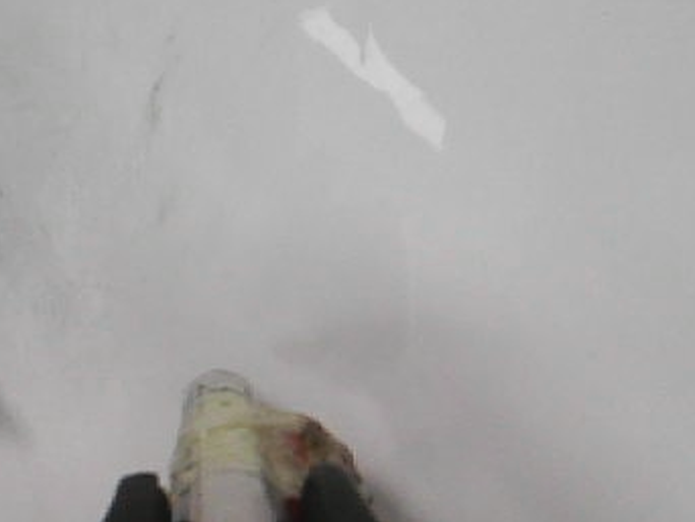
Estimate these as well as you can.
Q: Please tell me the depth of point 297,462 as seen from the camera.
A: Close to 8.4 inches.
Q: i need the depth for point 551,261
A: Around 8.0 inches.
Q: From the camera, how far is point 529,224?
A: That's 8.1 inches.
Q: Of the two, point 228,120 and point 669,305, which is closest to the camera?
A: Pretty sure it's point 669,305.
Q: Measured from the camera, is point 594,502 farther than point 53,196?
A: No
